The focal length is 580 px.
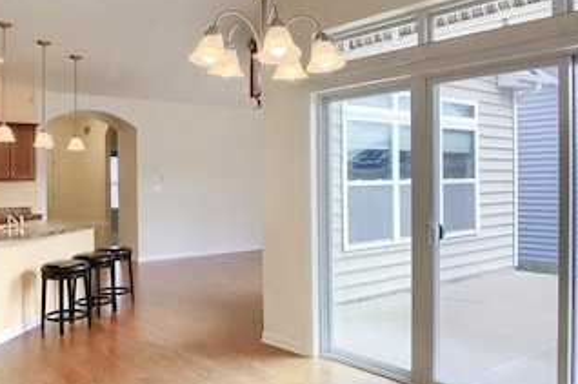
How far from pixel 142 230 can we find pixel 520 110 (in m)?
7.50

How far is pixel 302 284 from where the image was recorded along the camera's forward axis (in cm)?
464

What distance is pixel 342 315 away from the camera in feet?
15.2

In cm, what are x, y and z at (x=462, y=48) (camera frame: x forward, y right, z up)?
(345, 105, 87)

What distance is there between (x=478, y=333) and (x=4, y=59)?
588 cm

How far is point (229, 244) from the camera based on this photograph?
10910mm

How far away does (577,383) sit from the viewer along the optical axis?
10.5ft

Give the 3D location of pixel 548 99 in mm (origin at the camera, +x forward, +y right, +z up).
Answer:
(3222, 1454, 522)

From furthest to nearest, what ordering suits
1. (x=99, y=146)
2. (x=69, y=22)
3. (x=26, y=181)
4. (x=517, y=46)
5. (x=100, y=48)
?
1. (x=99, y=146)
2. (x=26, y=181)
3. (x=100, y=48)
4. (x=69, y=22)
5. (x=517, y=46)

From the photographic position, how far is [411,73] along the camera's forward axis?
3.79 metres

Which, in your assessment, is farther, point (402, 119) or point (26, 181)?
point (26, 181)

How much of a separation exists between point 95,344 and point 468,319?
10.1ft

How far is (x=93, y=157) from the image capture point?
1162 centimetres

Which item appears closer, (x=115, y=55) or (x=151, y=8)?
(x=151, y=8)

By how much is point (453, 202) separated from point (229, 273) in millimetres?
5240

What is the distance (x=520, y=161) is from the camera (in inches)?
133

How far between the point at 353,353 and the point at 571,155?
2227 mm

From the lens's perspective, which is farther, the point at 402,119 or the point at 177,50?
the point at 177,50

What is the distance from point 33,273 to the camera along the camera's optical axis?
564 centimetres

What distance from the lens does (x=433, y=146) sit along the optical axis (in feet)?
12.4

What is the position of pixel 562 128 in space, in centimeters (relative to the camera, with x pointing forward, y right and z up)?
(312, 149, 35)

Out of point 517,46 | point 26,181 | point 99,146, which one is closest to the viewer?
point 517,46

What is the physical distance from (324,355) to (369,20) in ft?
8.37
